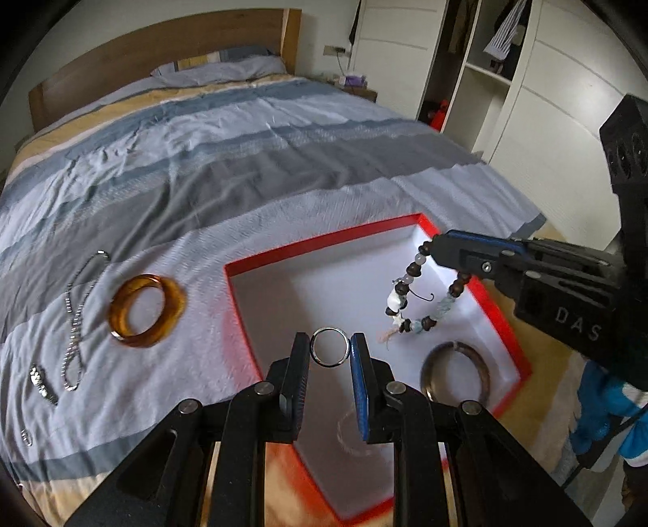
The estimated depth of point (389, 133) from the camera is 0.495 meters.
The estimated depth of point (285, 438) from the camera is 0.066 meters.
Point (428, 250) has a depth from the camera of 0.145 meters.
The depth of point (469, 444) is 0.050 meters.
